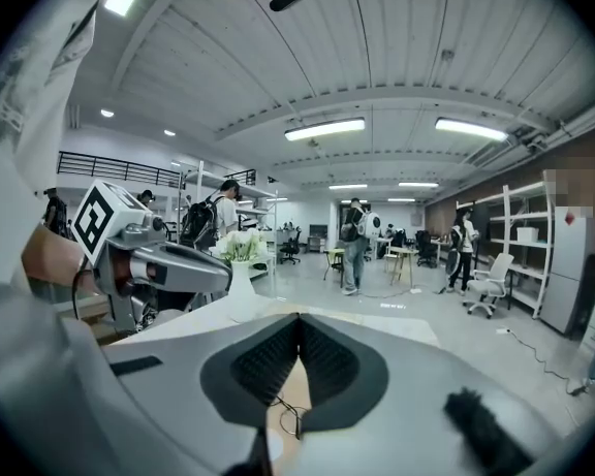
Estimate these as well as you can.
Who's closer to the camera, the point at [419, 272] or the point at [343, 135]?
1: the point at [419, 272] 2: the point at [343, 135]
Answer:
2
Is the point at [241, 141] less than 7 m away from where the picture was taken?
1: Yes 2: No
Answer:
1
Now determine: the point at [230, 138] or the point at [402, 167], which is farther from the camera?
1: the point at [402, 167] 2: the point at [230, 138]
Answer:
1
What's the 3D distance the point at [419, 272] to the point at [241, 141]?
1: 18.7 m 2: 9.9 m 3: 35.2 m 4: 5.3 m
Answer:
4
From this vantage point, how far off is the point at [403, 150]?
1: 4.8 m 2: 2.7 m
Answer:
2
